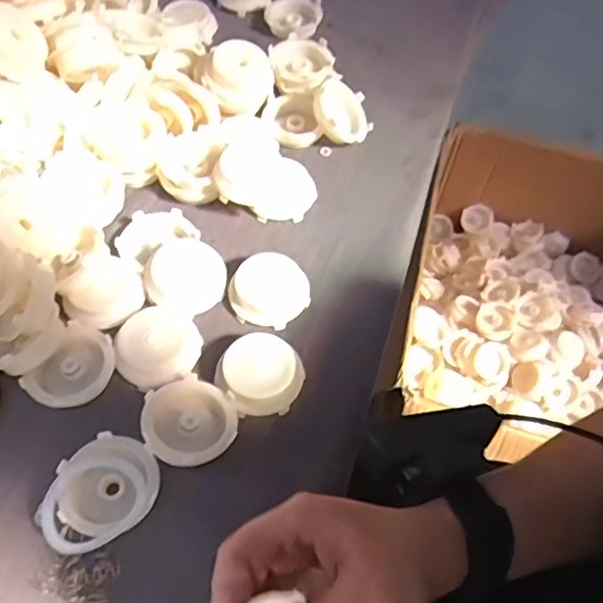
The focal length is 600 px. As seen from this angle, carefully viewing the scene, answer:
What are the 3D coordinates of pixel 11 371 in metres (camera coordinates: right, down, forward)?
(-0.178, 0.043, 0.371)

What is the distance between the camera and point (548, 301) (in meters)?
0.908

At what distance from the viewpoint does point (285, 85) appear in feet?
1.676

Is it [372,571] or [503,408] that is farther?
[503,408]

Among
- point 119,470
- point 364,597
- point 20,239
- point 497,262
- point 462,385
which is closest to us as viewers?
point 364,597

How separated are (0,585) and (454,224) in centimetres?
96.0

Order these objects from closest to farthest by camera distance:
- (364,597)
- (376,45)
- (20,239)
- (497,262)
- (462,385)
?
1. (364,597)
2. (20,239)
3. (376,45)
4. (462,385)
5. (497,262)

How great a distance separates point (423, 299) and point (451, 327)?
0.097 m

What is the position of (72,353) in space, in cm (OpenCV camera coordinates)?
(-14.7, 3.3, 38.7)

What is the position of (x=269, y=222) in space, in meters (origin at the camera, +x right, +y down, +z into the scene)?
(-0.024, -0.060, 0.456)

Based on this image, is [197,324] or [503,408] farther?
[503,408]

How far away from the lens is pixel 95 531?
0.325m

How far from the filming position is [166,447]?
340mm

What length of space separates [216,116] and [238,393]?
230 millimetres

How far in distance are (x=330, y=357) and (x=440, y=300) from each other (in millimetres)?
589

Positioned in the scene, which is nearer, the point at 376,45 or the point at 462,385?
the point at 376,45

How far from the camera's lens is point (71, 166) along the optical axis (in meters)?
0.444

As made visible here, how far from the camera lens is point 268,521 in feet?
0.842

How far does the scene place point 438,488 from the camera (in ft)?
0.975

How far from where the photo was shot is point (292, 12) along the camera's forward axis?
581 mm

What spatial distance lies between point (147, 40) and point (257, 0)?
144mm

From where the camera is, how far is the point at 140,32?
1.648 ft

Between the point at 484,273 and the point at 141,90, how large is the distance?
67.7 cm
